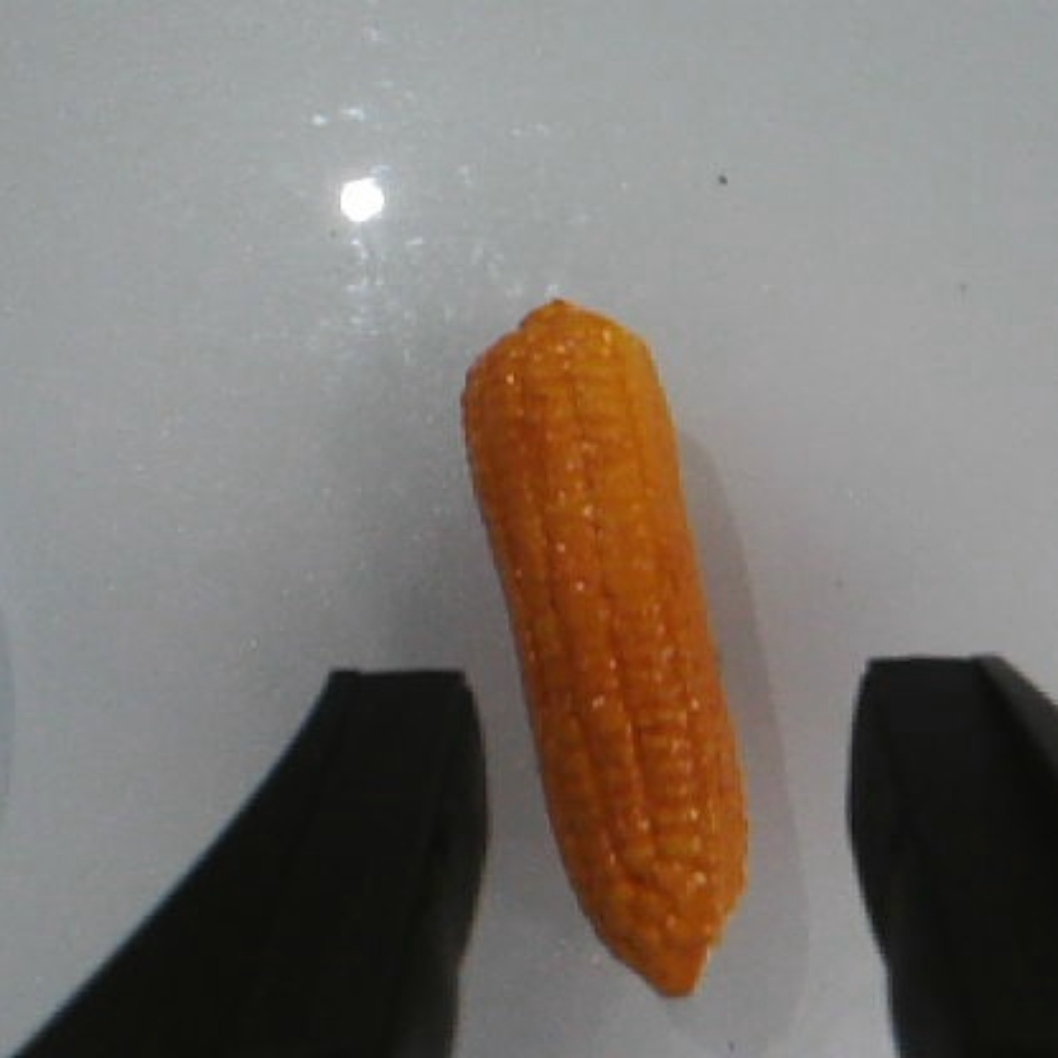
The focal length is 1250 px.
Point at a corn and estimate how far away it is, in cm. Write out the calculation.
Pixel: (609, 629)
Edges: (541, 309), (696, 988)
Size in the image = sqrt((696 - 541)^2 + (988 - 309)^2) = 696 px
Real size: about 13.7 cm
Distance = focal length * real size / size in the image = 1250 * 13.7 / 696 = 24.6 cm
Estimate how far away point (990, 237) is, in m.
0.306
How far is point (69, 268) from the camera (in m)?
0.324
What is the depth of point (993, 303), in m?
0.302
